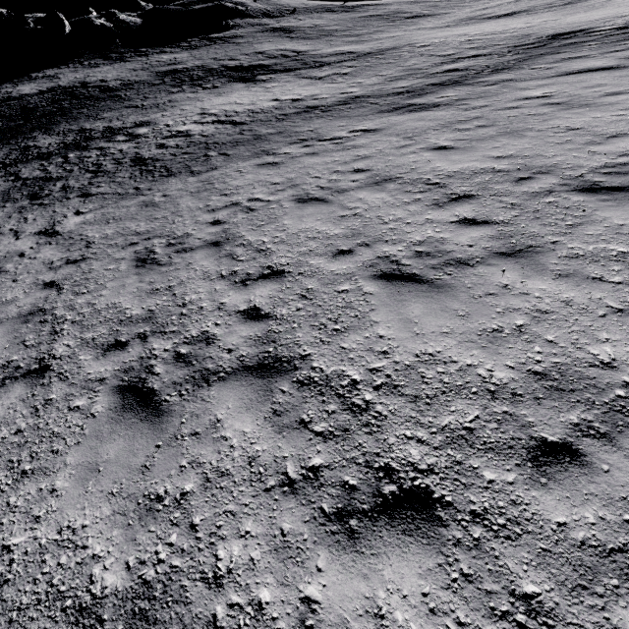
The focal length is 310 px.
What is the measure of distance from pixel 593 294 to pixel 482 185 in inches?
144

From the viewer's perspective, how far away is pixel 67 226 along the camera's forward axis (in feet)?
34.0

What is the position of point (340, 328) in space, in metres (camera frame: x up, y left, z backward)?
(-0.20, -0.36, -4.33)

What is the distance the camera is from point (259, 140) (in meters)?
13.4

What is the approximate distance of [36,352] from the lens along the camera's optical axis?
5.47 m

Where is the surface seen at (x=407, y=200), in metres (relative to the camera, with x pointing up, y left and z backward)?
(2.46, -2.00, -6.76)

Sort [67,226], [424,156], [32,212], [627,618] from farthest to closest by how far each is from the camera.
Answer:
[32,212] > [67,226] > [424,156] > [627,618]

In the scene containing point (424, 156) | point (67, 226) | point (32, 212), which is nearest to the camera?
point (424, 156)

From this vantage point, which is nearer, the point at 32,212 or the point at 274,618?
the point at 274,618

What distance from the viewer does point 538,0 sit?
3709 cm

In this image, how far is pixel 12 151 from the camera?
20812 mm

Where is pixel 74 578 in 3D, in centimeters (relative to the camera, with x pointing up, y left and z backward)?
(-233, 212, -277)

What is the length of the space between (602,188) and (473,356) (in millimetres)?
4693

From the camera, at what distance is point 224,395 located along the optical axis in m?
3.91

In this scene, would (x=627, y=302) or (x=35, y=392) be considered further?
(x=35, y=392)

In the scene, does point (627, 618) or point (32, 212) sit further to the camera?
point (32, 212)

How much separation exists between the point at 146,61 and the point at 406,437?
49.1 metres

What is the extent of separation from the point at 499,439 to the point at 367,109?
1512cm

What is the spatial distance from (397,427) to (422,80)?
19437 millimetres

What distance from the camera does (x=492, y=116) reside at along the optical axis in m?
9.80

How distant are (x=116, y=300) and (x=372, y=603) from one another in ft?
20.7

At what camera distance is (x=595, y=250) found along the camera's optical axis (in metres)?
4.42

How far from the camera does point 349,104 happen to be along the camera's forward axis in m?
15.3
